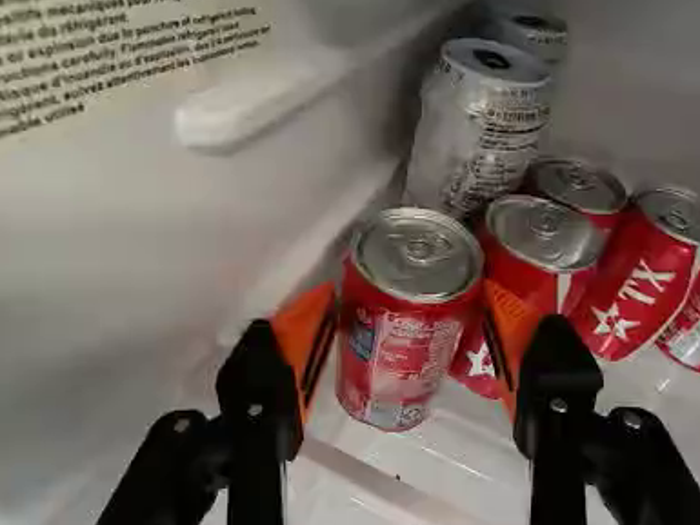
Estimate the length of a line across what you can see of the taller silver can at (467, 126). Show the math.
Real size ≈ 5.9 cm
Endpoints: (422, 113), (537, 148)
Size in the image = √((537 - 422)² + (148 - 113)²) = 120 px
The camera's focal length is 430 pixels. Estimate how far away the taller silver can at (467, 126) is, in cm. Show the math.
Depth = focal length · real size / size in the image = 430 · 5.9 / 120 = 21.1 cm
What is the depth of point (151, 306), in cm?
11.8
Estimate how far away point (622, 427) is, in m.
0.119
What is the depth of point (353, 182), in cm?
21.5
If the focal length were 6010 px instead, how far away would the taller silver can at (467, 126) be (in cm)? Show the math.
Depth = focal length · real size / size in the image = 6010 · 5.9 / 120 = 295.5 cm
